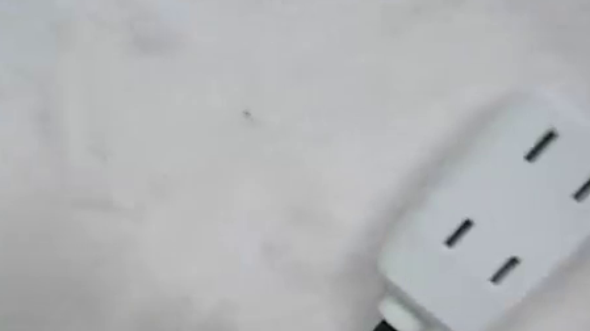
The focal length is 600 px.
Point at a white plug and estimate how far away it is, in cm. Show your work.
Position in the image: (542, 176)
Endpoints: (396, 328), (589, 123)
Size in the image = √((589 - 396)² + (328 - 123)²) = 282 px
Real size ≈ 6.1 cm
Depth = focal length × real size / size in the image = 600 × 6.1 / 282 = 13.0 cm
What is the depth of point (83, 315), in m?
0.159
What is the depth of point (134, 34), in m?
0.136
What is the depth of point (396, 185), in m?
0.139
